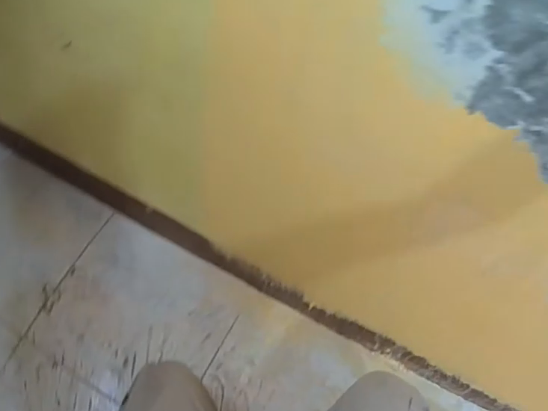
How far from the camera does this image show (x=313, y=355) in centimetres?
95.3

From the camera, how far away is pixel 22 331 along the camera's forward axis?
0.888 metres

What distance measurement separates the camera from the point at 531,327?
2.190 feet

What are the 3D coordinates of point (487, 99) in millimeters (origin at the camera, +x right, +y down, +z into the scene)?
(220, -122, 445)

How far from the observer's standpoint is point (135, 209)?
1.022 m

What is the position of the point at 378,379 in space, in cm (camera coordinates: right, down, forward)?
(15.3, 25.7, 63.6)

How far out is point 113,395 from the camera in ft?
2.761

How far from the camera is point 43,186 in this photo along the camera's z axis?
1064mm

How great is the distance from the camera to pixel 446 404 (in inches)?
36.34

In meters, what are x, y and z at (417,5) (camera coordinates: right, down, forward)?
(0.132, -0.206, 0.414)

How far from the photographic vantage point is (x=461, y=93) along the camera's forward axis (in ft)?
1.496

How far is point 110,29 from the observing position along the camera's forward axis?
2.179 ft
